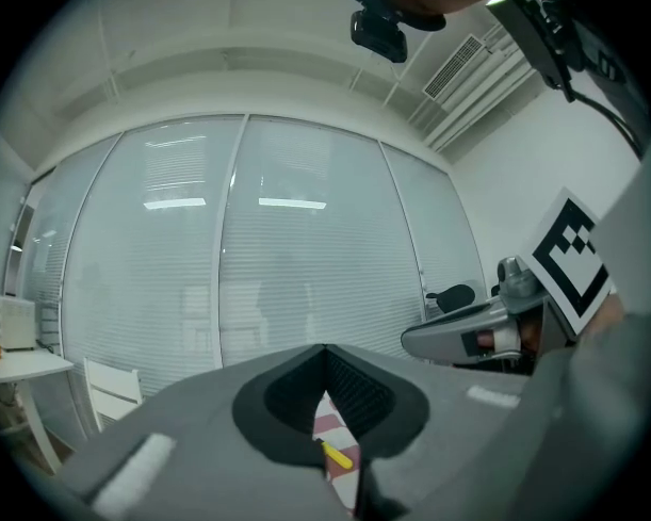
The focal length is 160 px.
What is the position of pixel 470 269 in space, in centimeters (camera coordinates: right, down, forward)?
(124.3, 6.9, 111.0)

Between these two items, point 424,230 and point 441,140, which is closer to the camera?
point 424,230

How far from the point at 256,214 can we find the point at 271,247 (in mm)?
173

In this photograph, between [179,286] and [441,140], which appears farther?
[441,140]

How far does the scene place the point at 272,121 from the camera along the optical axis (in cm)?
87.6

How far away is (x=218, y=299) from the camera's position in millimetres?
531

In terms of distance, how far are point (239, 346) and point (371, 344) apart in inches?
21.82

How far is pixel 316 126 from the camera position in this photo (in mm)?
987

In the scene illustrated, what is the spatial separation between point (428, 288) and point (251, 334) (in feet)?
3.152

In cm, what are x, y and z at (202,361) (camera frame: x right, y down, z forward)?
(-44.8, 37.2, 44.1)

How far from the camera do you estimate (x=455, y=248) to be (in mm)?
1091

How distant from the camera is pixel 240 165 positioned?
0.710 m

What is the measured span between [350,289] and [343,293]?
3.7 centimetres

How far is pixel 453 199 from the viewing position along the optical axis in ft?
4.389

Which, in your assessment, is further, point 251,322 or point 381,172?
point 381,172

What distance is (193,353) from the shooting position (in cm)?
43.7

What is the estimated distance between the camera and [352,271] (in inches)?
29.01

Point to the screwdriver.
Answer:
(338, 455)
